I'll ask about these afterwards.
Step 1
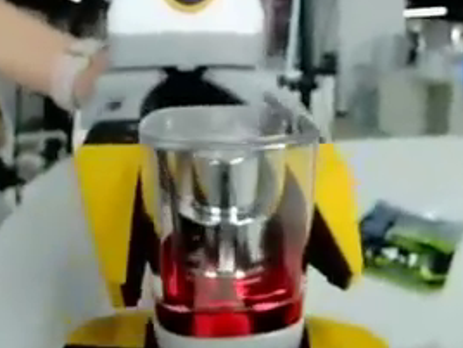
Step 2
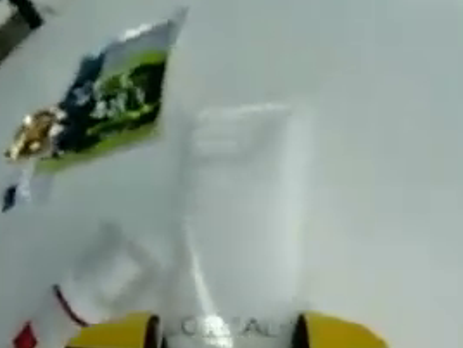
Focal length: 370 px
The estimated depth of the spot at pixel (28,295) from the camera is 0.188 metres.
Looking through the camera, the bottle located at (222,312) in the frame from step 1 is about 0.078 metres away.
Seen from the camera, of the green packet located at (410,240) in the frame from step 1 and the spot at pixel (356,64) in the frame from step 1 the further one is the spot at pixel (356,64) in the frame from step 1.
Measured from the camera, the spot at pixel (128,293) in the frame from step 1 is 0.095 metres away.
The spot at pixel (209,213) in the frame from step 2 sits 0.125 metres from the camera.
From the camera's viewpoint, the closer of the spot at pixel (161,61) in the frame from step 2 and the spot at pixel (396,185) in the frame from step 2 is the spot at pixel (396,185) in the frame from step 2.
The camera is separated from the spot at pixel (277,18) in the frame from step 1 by 0.787 metres.
